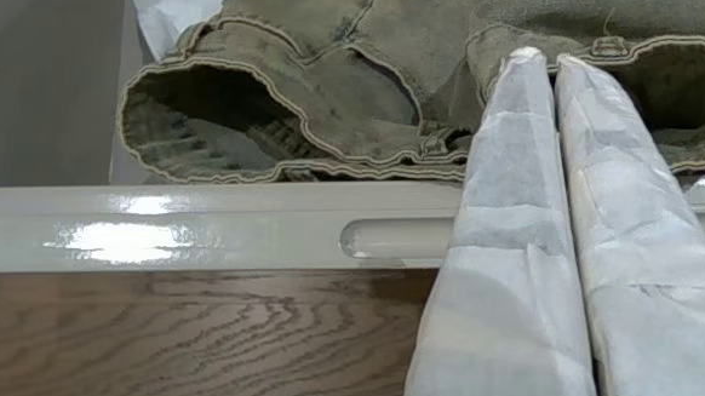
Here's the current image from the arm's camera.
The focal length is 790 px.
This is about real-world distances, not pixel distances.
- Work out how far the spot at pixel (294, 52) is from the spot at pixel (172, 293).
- 0.585 m
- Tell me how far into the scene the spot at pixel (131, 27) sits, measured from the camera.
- 0.505 m
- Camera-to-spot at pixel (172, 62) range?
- 0.337 m
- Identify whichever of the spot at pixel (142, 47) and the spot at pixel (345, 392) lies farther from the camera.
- the spot at pixel (345, 392)
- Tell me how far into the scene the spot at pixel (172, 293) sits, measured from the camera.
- 0.910 m
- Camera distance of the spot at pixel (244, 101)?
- 0.371 m
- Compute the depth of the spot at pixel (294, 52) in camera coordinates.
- 0.373 m
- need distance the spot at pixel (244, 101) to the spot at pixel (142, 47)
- 0.151 m
